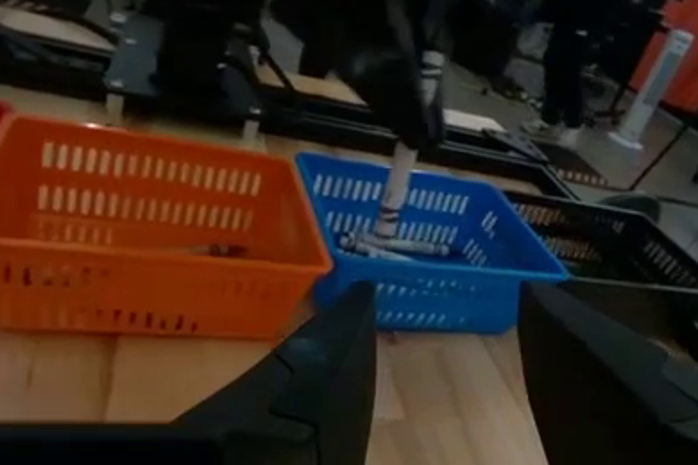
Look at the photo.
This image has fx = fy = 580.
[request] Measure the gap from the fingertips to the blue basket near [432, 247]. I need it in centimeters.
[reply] 31.4 cm
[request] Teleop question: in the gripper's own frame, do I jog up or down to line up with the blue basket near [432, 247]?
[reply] down
